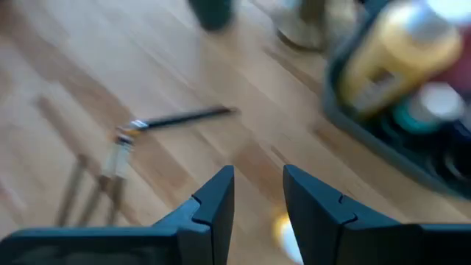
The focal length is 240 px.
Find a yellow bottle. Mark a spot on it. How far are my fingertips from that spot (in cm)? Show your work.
Where the fingertips would meet: pixel (263, 173), depth ≈ 10.9 cm
Yellow bottle: pixel (409, 48), depth ≈ 15.3 cm
Forward = object depth − fingertip depth = 15.3 − 10.9 = 4.4 cm
Right of the fingertips ≈ 9.9 cm
Down from the fingertips ≈ -7.3 cm
Straight-line distance = √(forward² + right² + down²) = √(4.4² + 9.9² + (-7.3)²) = 13.1 cm
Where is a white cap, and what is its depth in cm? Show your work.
Position in the image: (437, 105)
Edge pixels: (436, 82), (436, 123)
Size in pixels = 123 − 82 = 41 px
True size ≈ 3.2 cm
Depth = focal length × true size / size in pixels = 240 × 3.2 / 41 = 18.7 cm
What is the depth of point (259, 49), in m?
0.32
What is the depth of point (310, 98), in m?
0.29
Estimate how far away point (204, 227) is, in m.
0.05
